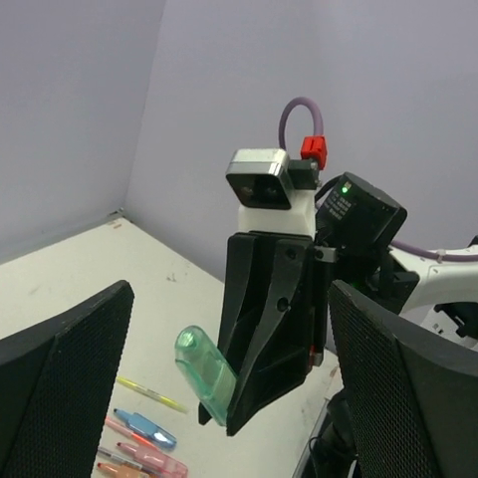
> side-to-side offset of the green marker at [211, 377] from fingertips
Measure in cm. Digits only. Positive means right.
-1.0
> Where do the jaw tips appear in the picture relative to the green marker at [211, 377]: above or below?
above
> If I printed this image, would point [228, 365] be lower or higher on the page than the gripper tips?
lower
